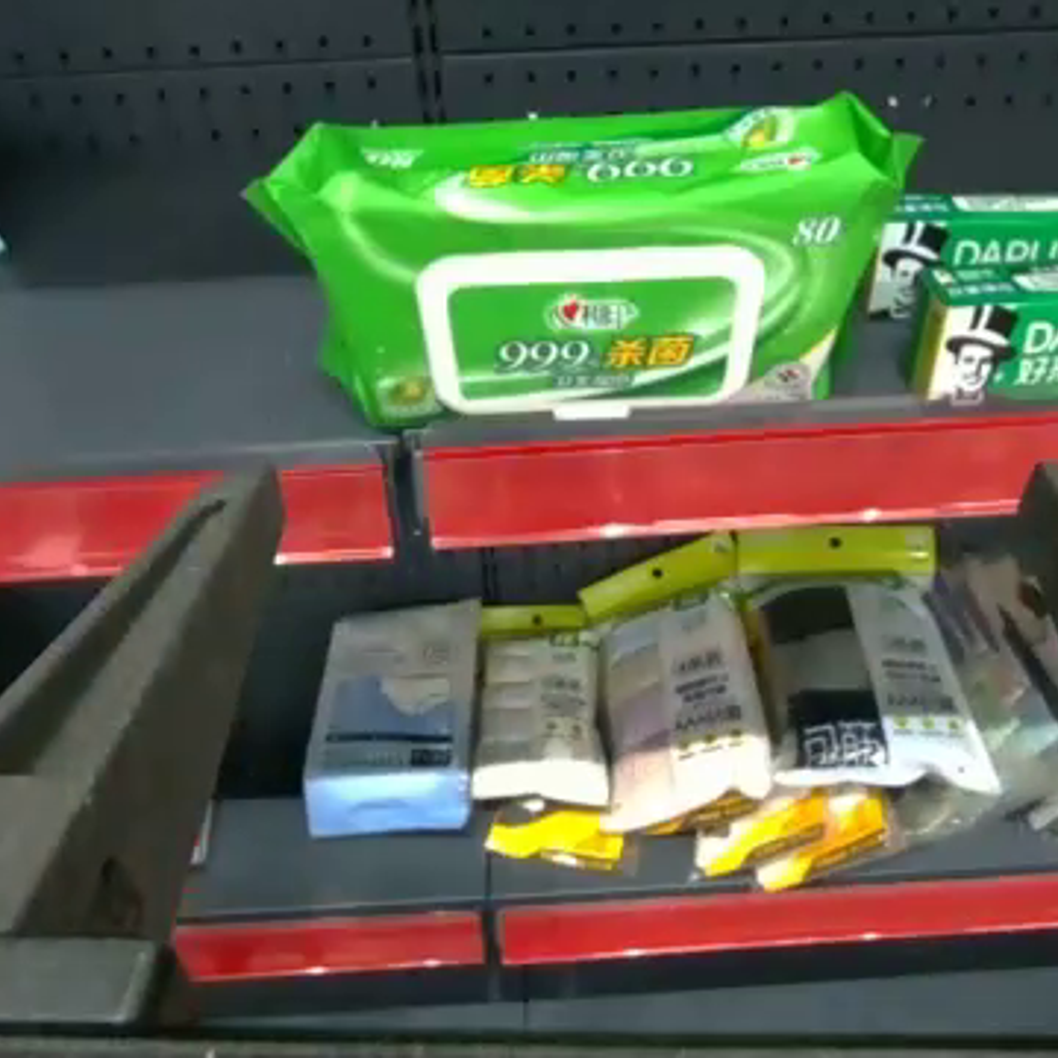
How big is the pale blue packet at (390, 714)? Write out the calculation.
Physical size ≈ 17.8 cm
Endpoints: (384, 831), (396, 614)
Size in the image = sqrt((396 - 384)^2 + (831 - 614)^2) = 217 px
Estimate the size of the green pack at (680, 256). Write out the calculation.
Physical size ≈ 18.6 cm
Endpoints: (320, 277), (875, 246)
Size in the image = sqrt((875 - 320)^2 + (277 - 246)^2) = 556 px
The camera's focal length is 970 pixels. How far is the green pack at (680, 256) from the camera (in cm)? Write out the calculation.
Depth = focal length * physical size / size in the image = 970 * 18.6 / 556 = 32.4 cm
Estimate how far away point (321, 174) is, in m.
0.332
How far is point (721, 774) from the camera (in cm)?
65.6
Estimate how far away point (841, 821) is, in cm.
63.5
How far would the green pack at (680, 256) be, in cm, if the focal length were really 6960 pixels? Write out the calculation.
Depth = focal length * physical size / size in the image = 6960 * 18.6 / 556 = 232.8 cm
